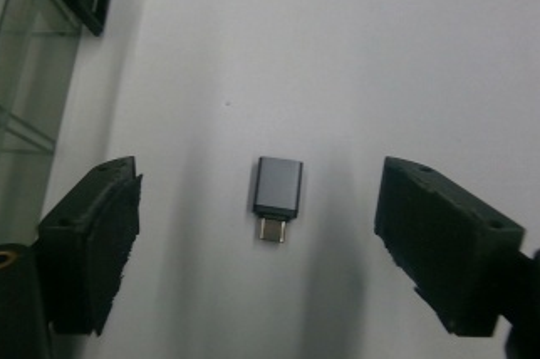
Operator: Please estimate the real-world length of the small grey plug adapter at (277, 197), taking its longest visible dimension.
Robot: About 1 in.
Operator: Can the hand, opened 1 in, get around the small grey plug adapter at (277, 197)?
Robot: Yes.
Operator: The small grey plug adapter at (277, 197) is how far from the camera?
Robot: About 5 in.
